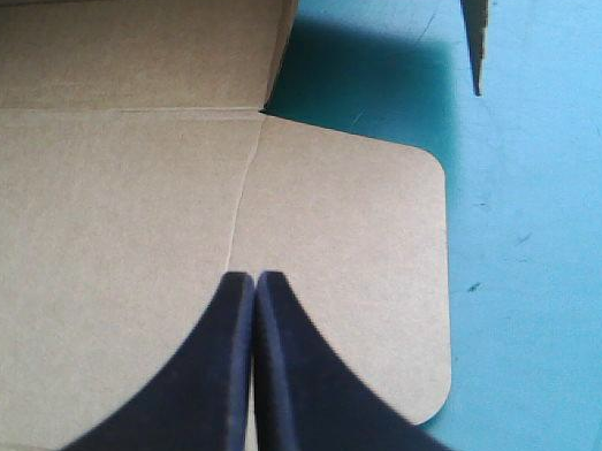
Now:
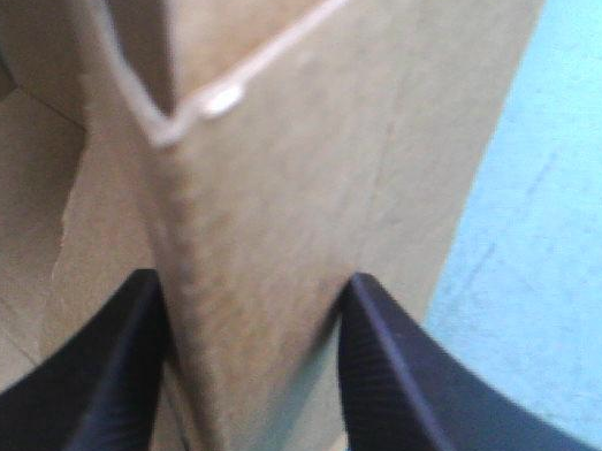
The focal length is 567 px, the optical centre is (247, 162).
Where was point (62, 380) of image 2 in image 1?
on the gripper
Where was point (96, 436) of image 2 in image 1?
on the gripper
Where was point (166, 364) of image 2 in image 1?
on the gripper
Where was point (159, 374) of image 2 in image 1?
on the gripper
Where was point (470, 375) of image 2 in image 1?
on the gripper
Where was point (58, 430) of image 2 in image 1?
on the gripper
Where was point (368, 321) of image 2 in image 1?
on the gripper
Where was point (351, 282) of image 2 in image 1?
on the gripper
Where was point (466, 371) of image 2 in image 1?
on the gripper
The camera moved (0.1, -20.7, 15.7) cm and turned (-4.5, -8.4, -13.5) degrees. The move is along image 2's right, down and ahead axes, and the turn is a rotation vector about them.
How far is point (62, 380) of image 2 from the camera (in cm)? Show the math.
Match in image 1: it moves with the camera, so can't triangulate
Estimated depth ≈ 7.7 cm
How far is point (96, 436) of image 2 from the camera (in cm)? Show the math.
Match in image 1: it moves with the camera, so can't triangulate
Estimated depth ≈ 6.9 cm
